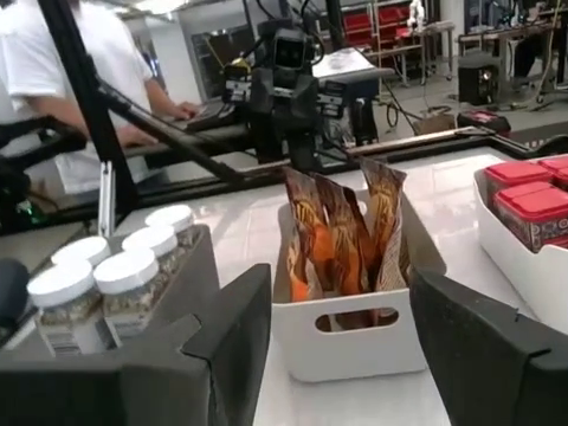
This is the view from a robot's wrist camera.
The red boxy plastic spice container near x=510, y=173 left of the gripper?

no

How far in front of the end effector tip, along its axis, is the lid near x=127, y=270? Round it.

Roughly 15 centimetres.

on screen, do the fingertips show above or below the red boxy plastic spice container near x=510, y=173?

Below.

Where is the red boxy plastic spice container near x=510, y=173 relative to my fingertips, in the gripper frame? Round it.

19 centimetres right, 4 centimetres down and 28 centimetres forward.

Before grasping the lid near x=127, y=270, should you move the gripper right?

no

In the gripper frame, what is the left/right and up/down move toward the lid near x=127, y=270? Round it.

14 centimetres left and 8 centimetres down.

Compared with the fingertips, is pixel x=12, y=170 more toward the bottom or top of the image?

Top.

